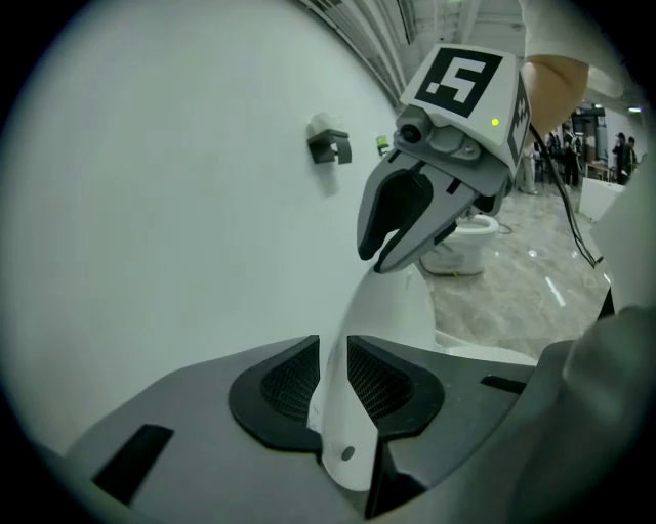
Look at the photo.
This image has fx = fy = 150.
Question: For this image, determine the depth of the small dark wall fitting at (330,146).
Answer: 50.6 cm.

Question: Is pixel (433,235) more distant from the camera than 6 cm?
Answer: Yes.

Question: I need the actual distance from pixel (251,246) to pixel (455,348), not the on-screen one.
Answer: 62.0 cm.

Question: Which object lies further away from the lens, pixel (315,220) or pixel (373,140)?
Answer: Pixel (373,140).

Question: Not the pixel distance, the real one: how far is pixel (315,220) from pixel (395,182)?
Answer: 45.0 cm.

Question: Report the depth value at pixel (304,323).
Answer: 51.3 cm.

